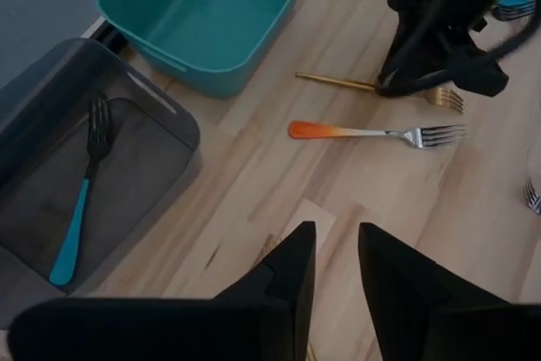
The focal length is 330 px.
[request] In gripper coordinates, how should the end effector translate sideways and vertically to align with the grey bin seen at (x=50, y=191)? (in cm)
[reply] left: 25.8, down: 5.5
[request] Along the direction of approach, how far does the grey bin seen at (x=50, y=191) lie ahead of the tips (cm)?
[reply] 18.5
